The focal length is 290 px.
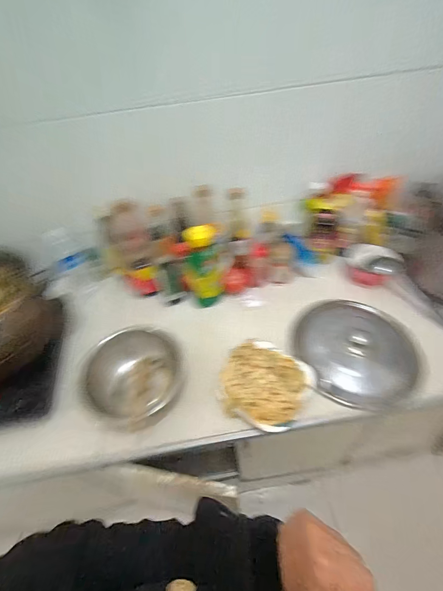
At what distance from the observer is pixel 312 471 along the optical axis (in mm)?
1098

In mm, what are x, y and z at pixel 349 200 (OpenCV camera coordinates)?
(364, -269, 829)

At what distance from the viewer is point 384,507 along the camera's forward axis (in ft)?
3.267

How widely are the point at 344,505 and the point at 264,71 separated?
1.572 metres

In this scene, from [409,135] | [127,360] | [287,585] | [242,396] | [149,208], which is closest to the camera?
[287,585]

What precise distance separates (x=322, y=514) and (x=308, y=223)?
3.382 feet

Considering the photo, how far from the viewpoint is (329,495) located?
1.071 m

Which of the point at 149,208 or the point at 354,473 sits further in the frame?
the point at 354,473

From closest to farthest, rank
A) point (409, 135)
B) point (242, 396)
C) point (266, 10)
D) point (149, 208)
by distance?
1. point (242, 396)
2. point (149, 208)
3. point (266, 10)
4. point (409, 135)

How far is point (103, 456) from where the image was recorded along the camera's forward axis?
58.6 cm

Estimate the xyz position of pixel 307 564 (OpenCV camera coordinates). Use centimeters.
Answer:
(7.2, 22.5, 24.4)

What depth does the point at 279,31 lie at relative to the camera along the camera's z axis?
969mm

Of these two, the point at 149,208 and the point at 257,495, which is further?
the point at 257,495

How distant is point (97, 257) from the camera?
899 mm

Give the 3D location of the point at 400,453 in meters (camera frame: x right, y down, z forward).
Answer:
(0.605, 0.531, 0.982)

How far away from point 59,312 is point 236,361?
1.642 ft

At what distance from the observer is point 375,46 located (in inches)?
37.88

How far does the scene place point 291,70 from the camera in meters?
1.036

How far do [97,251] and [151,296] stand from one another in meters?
0.231

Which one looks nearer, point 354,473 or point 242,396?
point 242,396

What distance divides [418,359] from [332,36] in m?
1.043

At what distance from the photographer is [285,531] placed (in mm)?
276

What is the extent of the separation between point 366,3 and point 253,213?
2.396ft
